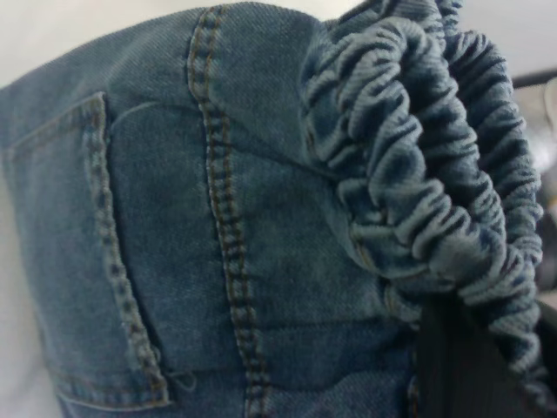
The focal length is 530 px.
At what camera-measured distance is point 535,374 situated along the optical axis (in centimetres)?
10.0

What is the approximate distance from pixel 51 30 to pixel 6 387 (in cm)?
21.7

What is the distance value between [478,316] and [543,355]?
0.61 inches

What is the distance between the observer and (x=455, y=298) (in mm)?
116

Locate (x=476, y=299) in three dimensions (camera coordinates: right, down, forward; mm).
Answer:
(40, 17, 110)

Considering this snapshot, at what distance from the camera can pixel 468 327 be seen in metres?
0.108

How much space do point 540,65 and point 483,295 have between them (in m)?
1.026

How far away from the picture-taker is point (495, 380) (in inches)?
3.55

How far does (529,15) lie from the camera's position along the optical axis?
0.854 metres

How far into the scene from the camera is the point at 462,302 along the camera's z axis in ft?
0.376

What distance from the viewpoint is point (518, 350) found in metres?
0.105

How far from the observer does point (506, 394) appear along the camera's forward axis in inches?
3.38

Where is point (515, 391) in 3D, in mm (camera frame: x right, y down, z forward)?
(38, 29, 88)

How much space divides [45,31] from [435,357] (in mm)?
328

